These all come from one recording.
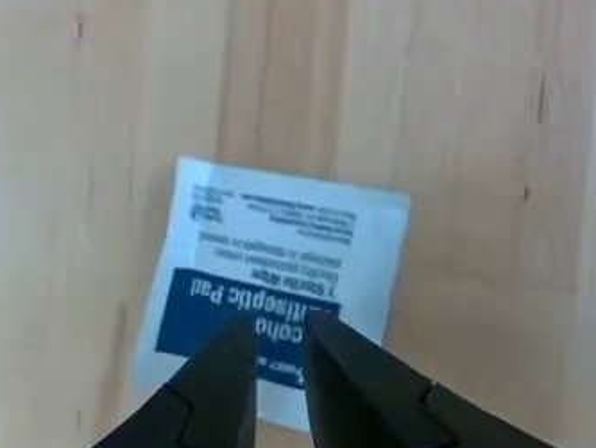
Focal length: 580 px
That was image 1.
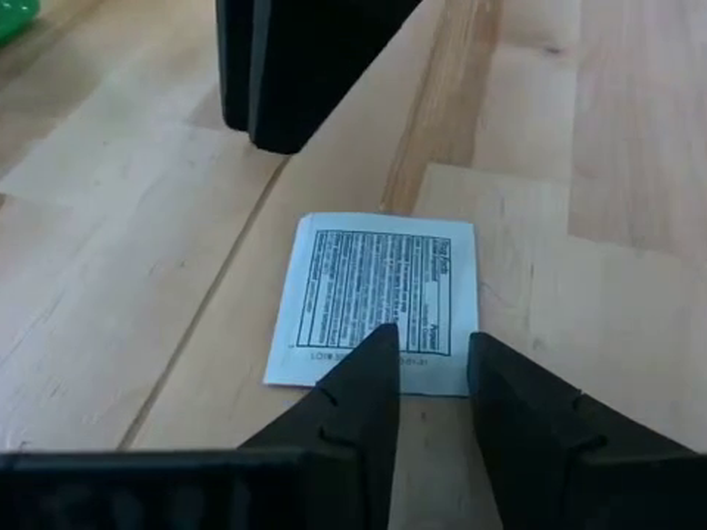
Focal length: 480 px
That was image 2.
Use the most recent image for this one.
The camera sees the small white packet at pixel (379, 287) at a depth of 124 millimetres.
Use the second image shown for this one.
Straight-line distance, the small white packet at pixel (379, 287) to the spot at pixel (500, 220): 41 millimetres.
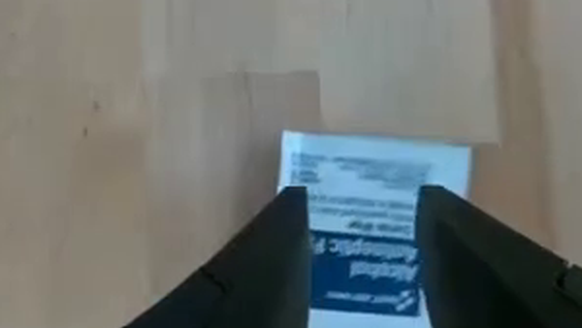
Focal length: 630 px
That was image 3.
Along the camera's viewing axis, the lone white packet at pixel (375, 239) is 153 millimetres out.
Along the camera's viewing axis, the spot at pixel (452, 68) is 153 millimetres out.
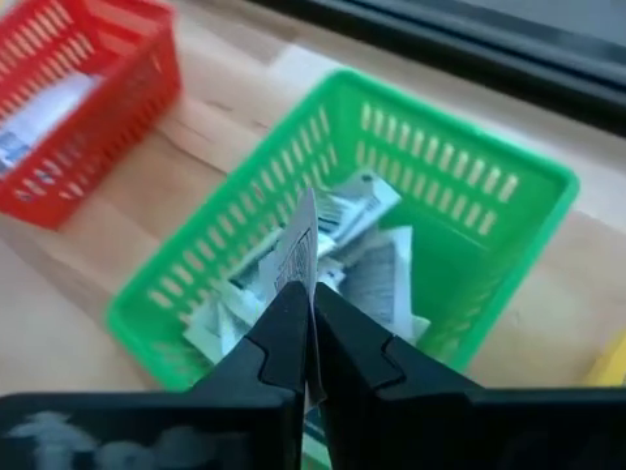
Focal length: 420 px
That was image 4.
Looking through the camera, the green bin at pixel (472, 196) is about 196 millimetres away.
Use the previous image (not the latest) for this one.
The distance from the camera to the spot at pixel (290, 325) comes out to 75 millimetres.
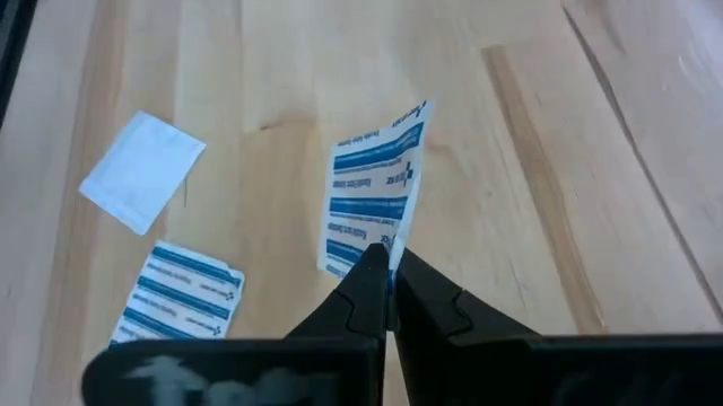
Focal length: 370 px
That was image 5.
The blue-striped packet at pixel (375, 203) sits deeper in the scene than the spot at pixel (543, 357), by 81 millimetres.
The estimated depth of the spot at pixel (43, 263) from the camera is 205 millimetres.
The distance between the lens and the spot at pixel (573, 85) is 166 millimetres.
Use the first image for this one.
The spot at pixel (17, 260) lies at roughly 133 millimetres from the camera.
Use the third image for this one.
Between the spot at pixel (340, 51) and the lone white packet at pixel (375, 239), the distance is 47 millimetres.
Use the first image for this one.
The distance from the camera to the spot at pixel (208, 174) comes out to 122 millimetres.
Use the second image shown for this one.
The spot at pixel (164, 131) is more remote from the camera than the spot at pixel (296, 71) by 69 millimetres.
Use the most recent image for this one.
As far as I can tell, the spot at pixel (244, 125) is 204 millimetres from the camera.
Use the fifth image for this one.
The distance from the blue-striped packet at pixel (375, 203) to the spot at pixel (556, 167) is 87 millimetres.
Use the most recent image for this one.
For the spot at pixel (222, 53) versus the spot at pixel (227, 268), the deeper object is the spot at pixel (222, 53).
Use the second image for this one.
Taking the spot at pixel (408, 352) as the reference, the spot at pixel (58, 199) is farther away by 40 millimetres.
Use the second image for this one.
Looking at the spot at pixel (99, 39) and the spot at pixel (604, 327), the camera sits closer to the spot at pixel (604, 327).
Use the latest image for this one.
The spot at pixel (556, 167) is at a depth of 155 millimetres.
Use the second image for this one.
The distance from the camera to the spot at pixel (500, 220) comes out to 134 millimetres.
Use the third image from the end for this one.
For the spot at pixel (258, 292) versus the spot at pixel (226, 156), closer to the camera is the spot at pixel (258, 292).
